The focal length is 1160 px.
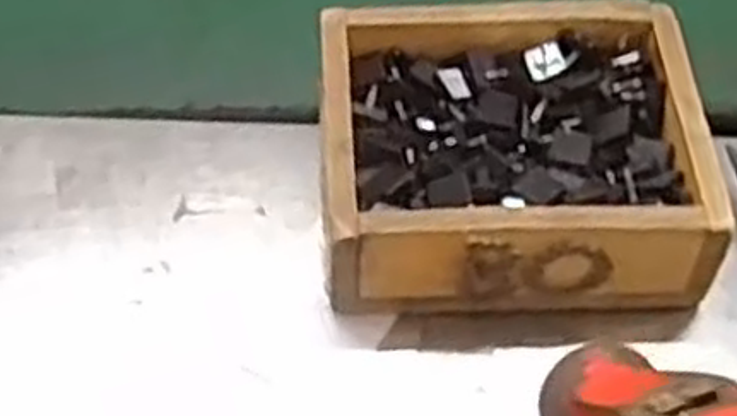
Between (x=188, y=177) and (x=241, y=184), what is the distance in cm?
2.8

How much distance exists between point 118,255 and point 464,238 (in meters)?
0.175

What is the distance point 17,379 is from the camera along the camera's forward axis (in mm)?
527

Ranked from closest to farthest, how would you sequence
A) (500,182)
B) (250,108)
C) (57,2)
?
(500,182)
(250,108)
(57,2)

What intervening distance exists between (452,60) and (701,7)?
0.654 ft

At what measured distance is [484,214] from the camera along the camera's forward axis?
510 mm

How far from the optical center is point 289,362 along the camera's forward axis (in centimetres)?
53.5

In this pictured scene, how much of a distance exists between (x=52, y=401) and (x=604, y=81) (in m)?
0.308

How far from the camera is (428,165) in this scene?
566 mm

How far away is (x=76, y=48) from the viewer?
0.715m

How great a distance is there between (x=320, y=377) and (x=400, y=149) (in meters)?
0.121

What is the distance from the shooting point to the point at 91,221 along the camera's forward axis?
583mm

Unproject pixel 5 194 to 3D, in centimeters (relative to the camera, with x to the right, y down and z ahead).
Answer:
(-18.7, -0.7, 59.6)

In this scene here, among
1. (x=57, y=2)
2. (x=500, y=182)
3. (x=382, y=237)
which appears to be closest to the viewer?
(x=382, y=237)

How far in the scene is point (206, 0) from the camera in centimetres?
75.2

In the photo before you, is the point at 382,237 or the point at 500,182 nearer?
the point at 382,237

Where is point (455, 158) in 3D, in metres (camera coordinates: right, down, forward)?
(0.043, -0.024, 0.573)

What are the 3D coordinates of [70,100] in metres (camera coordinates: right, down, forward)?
(-0.174, -0.063, 0.683)

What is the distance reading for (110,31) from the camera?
727 mm

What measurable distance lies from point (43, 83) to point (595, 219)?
0.351 m

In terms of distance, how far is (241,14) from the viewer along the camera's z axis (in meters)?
0.745

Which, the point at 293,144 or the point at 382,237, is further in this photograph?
the point at 293,144

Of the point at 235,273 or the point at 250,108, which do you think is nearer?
the point at 235,273
